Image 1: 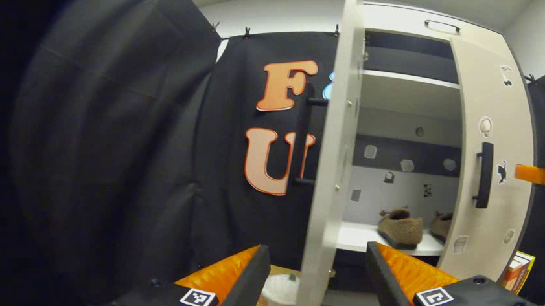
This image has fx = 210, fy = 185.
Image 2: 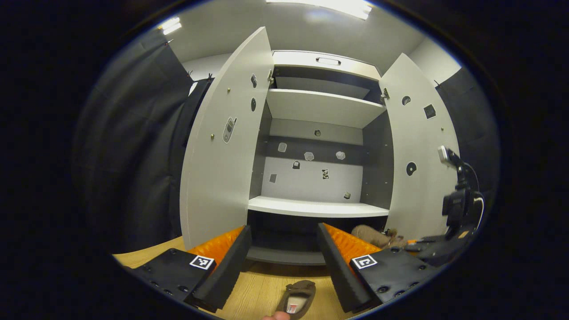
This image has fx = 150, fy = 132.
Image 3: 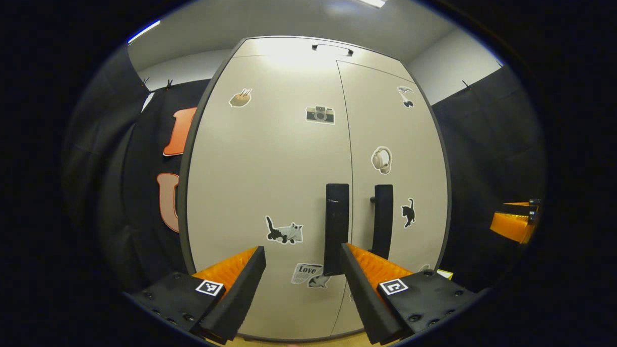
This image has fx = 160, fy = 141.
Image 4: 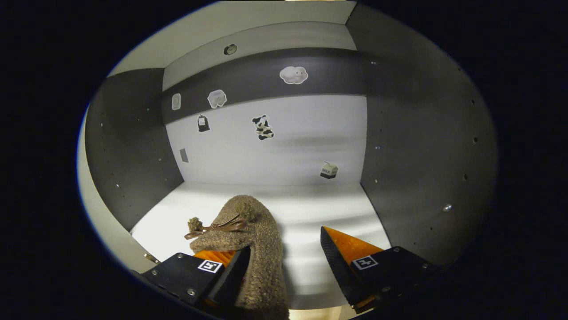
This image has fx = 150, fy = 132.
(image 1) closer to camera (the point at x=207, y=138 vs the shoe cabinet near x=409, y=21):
The shoe cabinet near x=409, y=21
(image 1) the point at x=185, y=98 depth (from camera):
33.2in
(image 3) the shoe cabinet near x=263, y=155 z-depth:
8.6in
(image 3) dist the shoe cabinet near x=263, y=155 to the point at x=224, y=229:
5.2in
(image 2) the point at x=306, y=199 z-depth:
27.5in
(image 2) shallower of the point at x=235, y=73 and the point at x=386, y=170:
The point at x=235, y=73
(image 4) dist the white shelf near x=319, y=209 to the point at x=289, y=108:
9.1in
